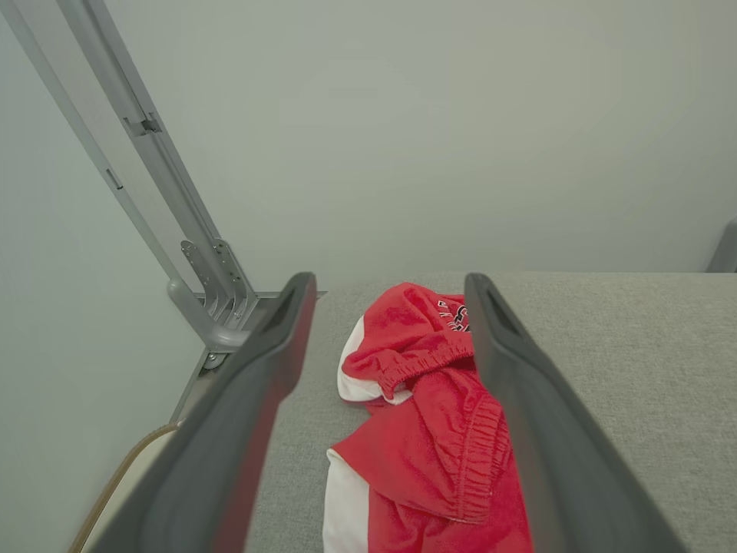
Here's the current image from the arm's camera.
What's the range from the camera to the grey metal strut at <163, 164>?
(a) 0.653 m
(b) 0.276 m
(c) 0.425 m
a

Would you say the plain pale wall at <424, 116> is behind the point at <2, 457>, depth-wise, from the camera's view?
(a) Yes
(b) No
a

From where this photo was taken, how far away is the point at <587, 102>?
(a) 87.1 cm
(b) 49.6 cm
b

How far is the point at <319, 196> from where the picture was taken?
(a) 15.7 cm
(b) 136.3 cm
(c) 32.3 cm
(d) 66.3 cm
d

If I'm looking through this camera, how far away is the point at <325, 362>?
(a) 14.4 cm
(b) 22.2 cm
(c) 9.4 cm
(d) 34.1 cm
d

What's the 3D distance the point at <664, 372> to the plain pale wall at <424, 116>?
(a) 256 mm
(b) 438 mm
b

